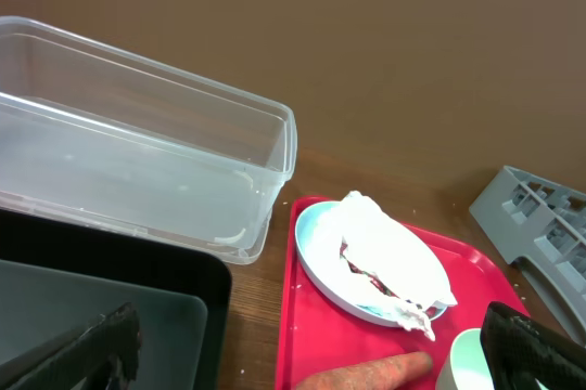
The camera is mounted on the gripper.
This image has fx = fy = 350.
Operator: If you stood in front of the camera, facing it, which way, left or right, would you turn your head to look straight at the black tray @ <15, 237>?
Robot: Right
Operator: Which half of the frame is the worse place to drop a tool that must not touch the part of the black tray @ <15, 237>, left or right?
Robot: Left
